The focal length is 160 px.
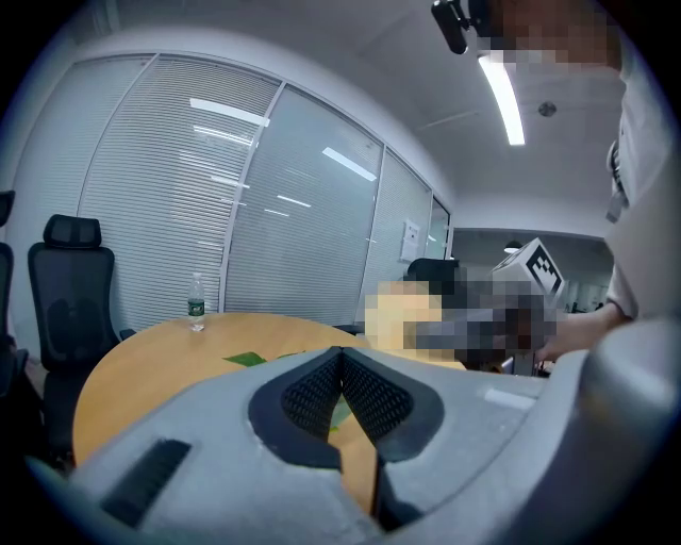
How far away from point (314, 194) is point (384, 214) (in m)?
0.752

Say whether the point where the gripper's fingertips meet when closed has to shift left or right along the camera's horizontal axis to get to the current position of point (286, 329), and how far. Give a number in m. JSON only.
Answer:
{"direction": "left", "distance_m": 0.272}

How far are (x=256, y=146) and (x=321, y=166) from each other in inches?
18.69

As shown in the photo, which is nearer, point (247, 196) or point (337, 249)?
point (247, 196)

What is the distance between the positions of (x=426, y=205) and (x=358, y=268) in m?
1.449

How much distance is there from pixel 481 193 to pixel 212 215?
3.768m

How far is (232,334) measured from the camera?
54.7 centimetres

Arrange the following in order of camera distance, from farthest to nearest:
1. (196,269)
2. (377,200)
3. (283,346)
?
(377,200)
(196,269)
(283,346)

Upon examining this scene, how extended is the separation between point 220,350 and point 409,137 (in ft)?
8.641

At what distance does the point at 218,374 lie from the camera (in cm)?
33.4

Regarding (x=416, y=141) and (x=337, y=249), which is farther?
(x=416, y=141)

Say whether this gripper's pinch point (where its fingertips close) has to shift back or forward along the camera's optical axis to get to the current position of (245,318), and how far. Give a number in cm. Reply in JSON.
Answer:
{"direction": "forward", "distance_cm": 60.1}

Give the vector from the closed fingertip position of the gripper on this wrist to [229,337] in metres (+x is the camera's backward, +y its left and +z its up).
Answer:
(-0.410, 0.444, -0.212)

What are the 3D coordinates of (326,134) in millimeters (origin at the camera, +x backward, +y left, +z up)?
(-1040, 125, 1061)

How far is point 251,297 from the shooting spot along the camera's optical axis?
0.931 metres

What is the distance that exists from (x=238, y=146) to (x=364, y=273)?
1.346m

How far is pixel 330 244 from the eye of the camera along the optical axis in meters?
1.208

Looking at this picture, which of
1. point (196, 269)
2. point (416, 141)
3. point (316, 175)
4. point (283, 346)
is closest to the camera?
point (283, 346)

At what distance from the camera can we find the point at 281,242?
99.7 cm

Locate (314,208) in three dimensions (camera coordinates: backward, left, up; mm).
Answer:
(-1091, 196, 438)

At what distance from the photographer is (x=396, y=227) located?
1.632 metres

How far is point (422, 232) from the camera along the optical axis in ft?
6.449

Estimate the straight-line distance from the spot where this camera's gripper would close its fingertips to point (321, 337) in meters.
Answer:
0.662

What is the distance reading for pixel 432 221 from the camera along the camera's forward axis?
219.0 cm

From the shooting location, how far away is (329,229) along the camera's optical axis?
3.882 feet

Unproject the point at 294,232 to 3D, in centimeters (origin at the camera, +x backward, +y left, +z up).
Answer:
(-103.6, 32.0, 24.8)

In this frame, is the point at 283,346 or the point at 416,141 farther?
the point at 416,141
